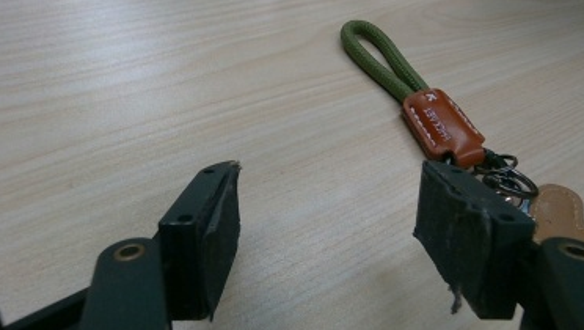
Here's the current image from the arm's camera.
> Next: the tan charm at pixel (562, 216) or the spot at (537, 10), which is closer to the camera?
The tan charm at pixel (562, 216).
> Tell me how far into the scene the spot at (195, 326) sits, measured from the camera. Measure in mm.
100 millimeters.
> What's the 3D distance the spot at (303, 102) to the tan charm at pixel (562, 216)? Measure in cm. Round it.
12 centimeters.
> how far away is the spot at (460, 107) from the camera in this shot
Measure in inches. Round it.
7 inches.
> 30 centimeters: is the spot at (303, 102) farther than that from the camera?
No.
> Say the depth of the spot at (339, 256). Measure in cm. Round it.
12 centimeters.
